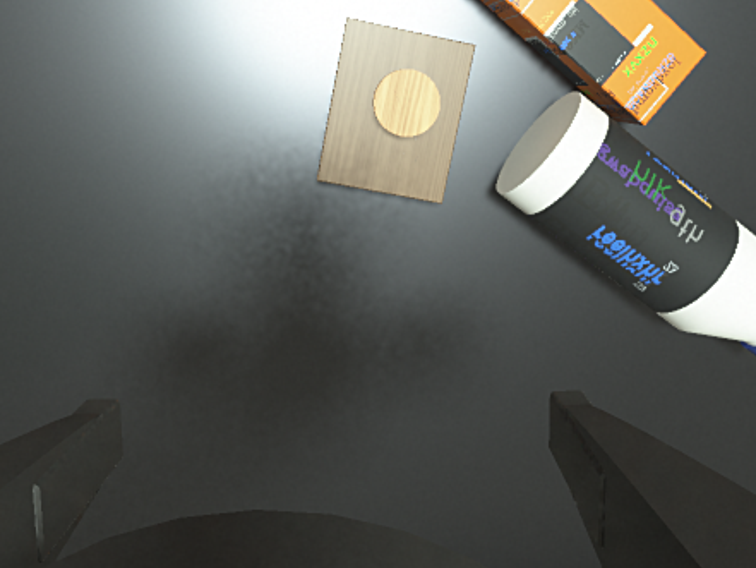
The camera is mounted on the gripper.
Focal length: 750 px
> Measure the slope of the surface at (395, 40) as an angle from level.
0°
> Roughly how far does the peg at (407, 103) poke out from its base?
0.7 cm
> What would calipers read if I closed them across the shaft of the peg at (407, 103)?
2.8 cm
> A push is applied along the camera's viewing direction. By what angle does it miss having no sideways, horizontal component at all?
16°
